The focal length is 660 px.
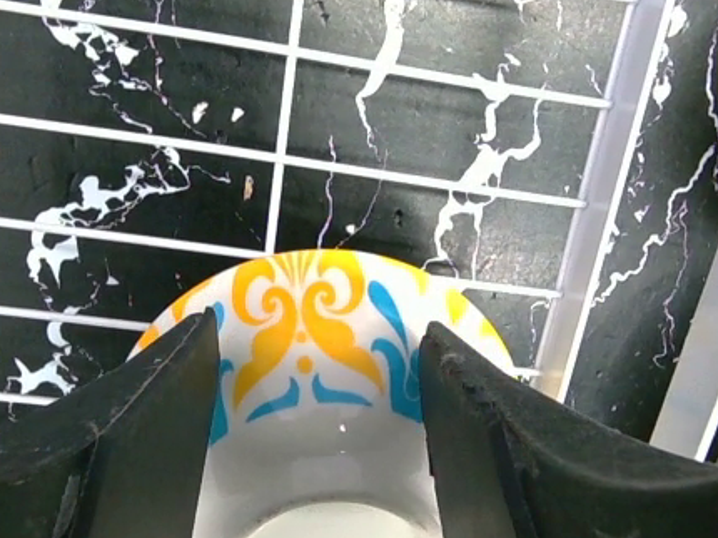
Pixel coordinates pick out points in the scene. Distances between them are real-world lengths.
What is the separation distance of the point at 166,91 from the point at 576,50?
0.429 ft

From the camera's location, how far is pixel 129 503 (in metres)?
0.084

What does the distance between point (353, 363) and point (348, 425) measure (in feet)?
0.042

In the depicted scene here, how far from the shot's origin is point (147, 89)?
19.8cm

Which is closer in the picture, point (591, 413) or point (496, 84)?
point (496, 84)

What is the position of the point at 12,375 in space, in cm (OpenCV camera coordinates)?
(-12.3, 3.8, 22.6)

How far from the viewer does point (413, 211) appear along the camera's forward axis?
0.223 metres

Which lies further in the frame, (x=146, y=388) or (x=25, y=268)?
(x=25, y=268)

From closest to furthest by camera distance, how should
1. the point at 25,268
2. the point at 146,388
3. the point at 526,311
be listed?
the point at 146,388 < the point at 25,268 < the point at 526,311

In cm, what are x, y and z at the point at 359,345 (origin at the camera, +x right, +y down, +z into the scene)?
(0.0, 1.6, 14.0)

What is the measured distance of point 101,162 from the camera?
20.4 centimetres

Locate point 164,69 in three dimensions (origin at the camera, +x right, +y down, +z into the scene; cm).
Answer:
(-6.0, -6.1, 19.6)

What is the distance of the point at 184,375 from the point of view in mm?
113

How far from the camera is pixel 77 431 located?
0.259 feet

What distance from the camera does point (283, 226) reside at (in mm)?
218

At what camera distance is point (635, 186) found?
0.753 feet

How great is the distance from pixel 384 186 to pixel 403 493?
0.359ft

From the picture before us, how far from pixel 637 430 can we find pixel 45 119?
245mm

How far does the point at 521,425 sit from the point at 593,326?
0.574 ft

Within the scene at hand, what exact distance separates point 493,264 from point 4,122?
0.168 meters

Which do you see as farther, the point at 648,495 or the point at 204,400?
the point at 204,400

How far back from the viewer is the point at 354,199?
0.717 ft

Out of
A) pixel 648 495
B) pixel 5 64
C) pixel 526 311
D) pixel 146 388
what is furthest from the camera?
pixel 526 311
